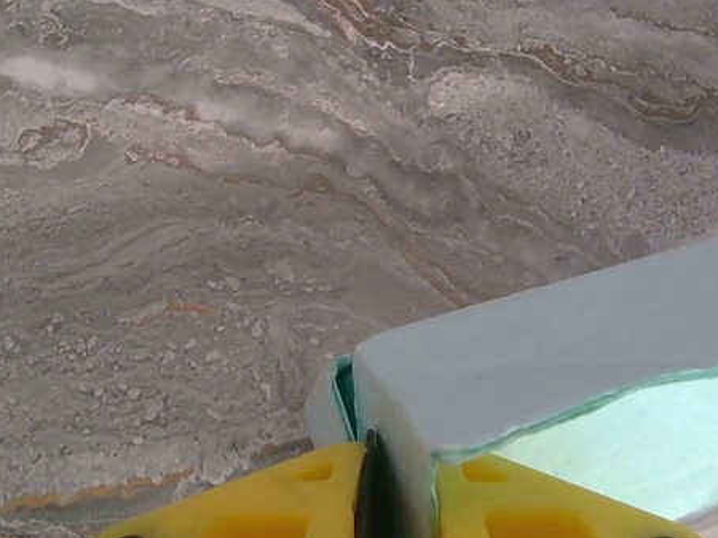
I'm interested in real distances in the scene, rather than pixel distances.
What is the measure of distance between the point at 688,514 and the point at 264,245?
0.476 feet

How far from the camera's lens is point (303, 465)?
0.082 meters

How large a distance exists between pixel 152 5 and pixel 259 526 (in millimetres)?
211

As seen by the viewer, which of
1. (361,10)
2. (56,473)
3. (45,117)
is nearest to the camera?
(56,473)

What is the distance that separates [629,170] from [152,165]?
0.185m

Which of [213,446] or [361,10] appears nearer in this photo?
[213,446]

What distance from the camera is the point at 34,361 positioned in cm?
18.5

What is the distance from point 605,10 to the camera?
0.277m

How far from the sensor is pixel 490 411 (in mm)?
86

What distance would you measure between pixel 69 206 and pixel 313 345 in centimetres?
8.9

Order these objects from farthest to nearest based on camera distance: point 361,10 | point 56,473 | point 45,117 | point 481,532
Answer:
1. point 361,10
2. point 45,117
3. point 56,473
4. point 481,532

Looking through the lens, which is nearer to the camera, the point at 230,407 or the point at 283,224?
the point at 230,407

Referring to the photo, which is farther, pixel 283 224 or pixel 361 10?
pixel 361 10

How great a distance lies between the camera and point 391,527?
9.4cm

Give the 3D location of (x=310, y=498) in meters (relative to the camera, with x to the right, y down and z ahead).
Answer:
(-0.006, 0.026, 0.073)

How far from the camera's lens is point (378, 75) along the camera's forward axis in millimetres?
240

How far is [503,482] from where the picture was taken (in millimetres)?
76

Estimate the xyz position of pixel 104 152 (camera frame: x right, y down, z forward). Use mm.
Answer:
(-84, -39, 209)

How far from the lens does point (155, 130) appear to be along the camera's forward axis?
0.704ft

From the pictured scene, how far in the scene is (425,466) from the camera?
0.267ft

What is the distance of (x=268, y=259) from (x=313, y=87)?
7.0 cm

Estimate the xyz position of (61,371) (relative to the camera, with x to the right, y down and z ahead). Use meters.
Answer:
(-0.086, 0.029, 0.186)

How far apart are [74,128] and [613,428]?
190 mm
